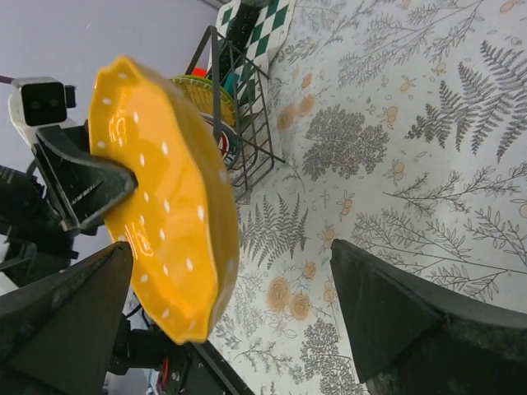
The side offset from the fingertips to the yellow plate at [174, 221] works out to 3.8 centimetres left.
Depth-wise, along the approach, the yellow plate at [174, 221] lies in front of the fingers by 5.9 centimetres.
